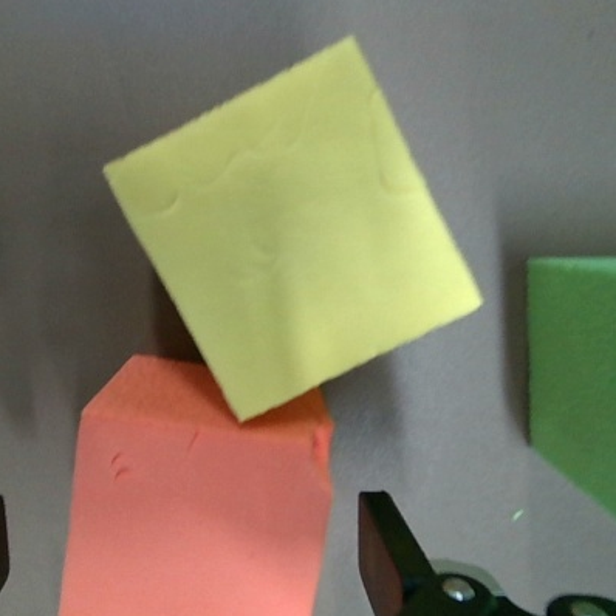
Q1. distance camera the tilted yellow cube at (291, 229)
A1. Around 12.5 centimeters

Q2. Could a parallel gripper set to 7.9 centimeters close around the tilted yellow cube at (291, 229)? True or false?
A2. True

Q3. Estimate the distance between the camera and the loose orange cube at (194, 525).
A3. Around 13.0 centimeters

